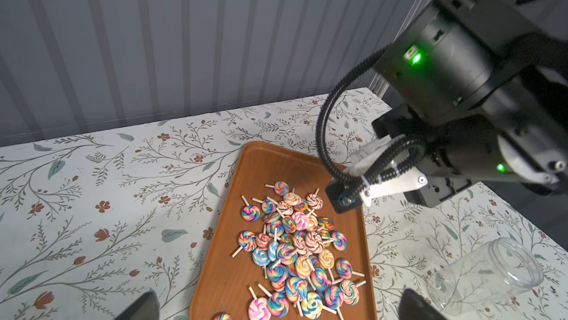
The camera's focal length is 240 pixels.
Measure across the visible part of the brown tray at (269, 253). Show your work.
Physical size ≈ 22.4 cm
Edges: (212, 240), (370, 276)
Apparent size = √((370 - 212)² + (276 - 240)²) = 162 px
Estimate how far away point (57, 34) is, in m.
0.303
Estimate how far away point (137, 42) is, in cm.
35.4
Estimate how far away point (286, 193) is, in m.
0.392
